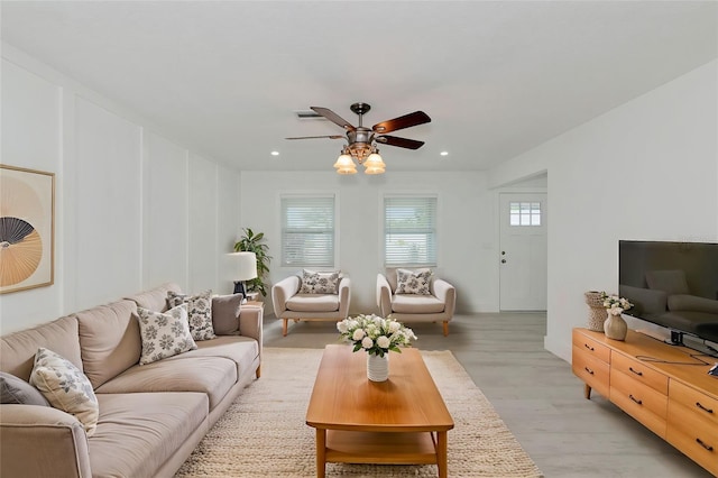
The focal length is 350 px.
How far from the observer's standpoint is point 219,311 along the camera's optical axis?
324cm

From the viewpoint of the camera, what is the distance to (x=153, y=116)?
320 cm

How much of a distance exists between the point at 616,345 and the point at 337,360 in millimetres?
2054

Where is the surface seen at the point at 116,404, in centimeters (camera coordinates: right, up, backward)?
(-135, -92, -196)

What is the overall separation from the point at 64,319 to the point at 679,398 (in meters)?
3.65

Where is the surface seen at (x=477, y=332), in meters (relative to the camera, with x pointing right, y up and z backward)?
(1.65, -1.30, -4.89)

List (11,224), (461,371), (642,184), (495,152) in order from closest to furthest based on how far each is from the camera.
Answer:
(11,224)
(642,184)
(461,371)
(495,152)

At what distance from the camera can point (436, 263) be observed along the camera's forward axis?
240 inches

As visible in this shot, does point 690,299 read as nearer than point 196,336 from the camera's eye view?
Yes

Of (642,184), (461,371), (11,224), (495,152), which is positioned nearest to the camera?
(11,224)

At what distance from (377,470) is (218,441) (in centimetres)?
107

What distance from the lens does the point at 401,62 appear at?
2145 millimetres

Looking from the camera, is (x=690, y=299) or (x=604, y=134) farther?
(x=604, y=134)

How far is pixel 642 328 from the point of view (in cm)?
283

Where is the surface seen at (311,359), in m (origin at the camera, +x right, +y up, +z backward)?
(-0.52, -1.32, -3.85)

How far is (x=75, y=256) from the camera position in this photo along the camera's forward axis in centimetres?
252

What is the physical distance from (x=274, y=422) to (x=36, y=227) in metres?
2.01

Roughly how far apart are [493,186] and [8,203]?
5.69 meters

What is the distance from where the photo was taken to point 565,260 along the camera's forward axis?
3793mm

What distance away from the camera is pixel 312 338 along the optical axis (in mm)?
4680

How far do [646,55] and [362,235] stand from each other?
14.4 feet

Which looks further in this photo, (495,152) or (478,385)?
(495,152)

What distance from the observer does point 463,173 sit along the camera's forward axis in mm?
6062
